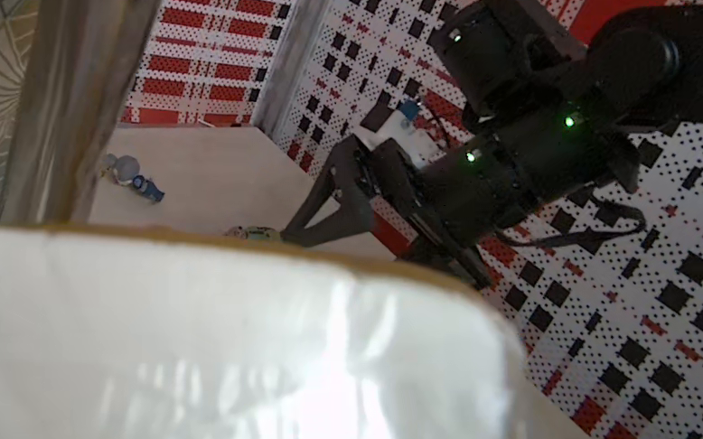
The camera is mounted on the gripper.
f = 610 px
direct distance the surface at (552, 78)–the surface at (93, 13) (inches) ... 13.2
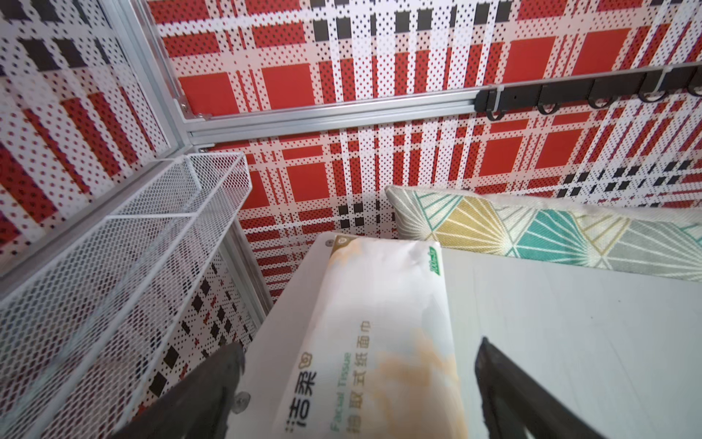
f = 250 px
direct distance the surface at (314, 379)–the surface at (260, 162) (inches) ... 14.3
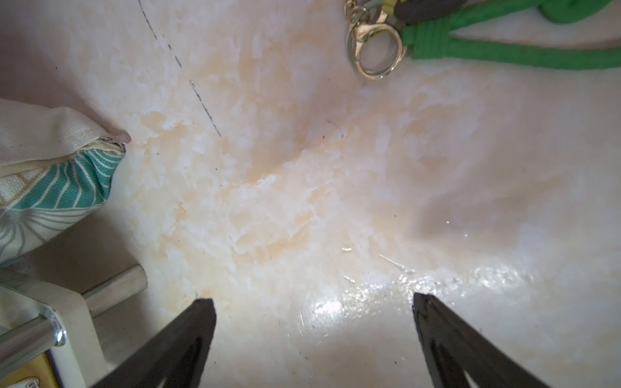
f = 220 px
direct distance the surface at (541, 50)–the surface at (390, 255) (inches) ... 4.3
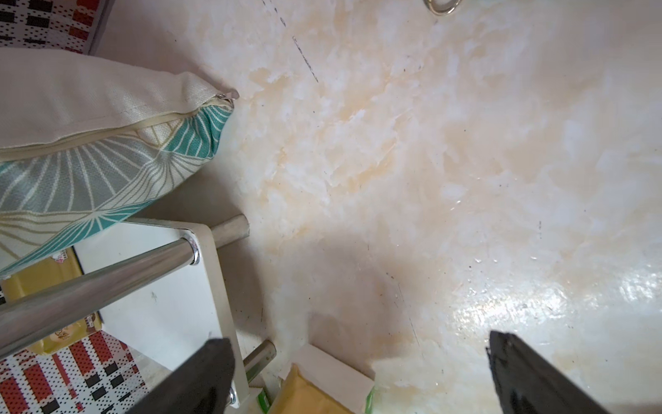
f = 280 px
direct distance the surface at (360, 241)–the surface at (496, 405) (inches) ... 6.6
